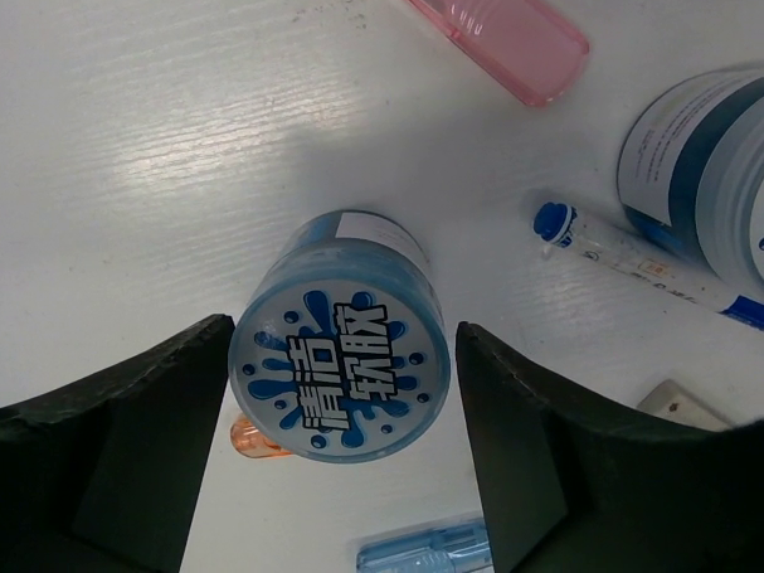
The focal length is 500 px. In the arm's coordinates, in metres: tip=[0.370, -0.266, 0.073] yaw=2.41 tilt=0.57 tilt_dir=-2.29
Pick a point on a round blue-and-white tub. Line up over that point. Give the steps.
Round blue-and-white tub: at (340, 370)
Where the gripper would land: (341, 330)
Error right in the image ~ 0.001 m
Error up in the image ~ -0.006 m
Image right, in the arm's axes = (cos(yaw), sin(yaw)) = (cos(2.41), sin(2.41)) = (-0.744, 0.668)
Image up, in the arm's axes = (-sin(yaw), cos(yaw)) = (-0.668, -0.744)
Move = error right * image right + error up * image up = 0.001 * (-0.744, 0.668) + (-0.006) * (-0.668, -0.744) = (0.003, 0.005) m
Target = tip + move = (0.370, -0.266) + (0.003, 0.005) = (0.373, -0.261) m
Distance to move = sqrt(0.003**2 + 0.005**2) = 0.006 m
Lined up before the move (within 0.02 m)? 0.006 < 0.02, so yes
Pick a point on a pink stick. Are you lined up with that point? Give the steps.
Pink stick: at (488, 24)
Where the gripper would land: (341, 330)
Error right in the image ~ 0.047 m
Error up in the image ~ 0.091 m
Image right, in the arm's axes = (cos(yaw), sin(yaw)) = (cos(2.41), sin(2.41)) = (-0.744, 0.668)
Image up, in the arm's axes = (-sin(yaw), cos(yaw)) = (-0.668, -0.744)
Move = error right * image right + error up * image up = 0.047 * (-0.744, 0.668) + 0.091 * (-0.668, -0.744) = (-0.096, -0.036) m
Target = tip + move = (0.370, -0.266) + (-0.096, -0.036) = (0.274, -0.302) m
Distance to move = sqrt((-0.096)**2 + (-0.036)**2) = 0.103 m
Lined up (within 0.02 m)? 0.103 >= 0.02, so no
